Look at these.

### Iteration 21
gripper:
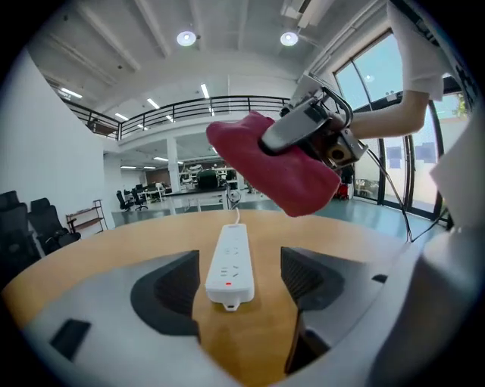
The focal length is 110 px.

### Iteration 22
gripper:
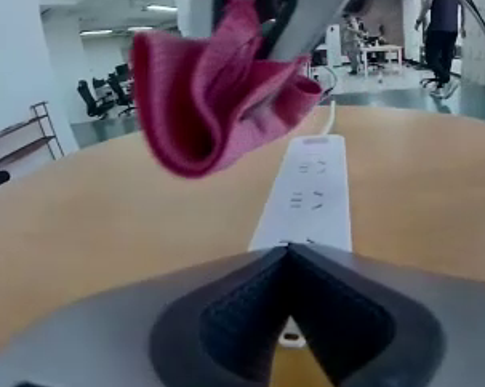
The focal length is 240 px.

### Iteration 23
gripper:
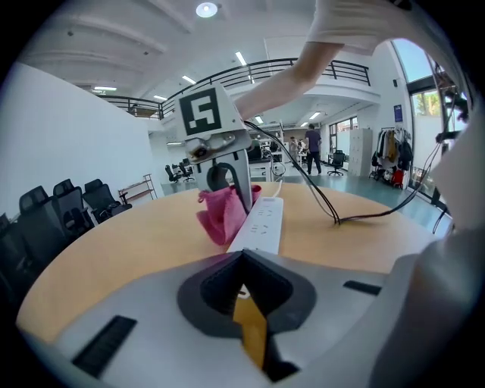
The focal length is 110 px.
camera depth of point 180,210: 1 foot.
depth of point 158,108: 12 feet.
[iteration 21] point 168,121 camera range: 11 feet.
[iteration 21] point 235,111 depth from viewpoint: 11 feet.
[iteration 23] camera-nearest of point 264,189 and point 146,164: Point 264,189.
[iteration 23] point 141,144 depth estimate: 7 feet.
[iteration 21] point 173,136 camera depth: 10 feet.
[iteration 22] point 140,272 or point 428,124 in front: Point 140,272.
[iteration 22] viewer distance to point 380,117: 1 foot.
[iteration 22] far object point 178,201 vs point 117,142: Point 117,142.
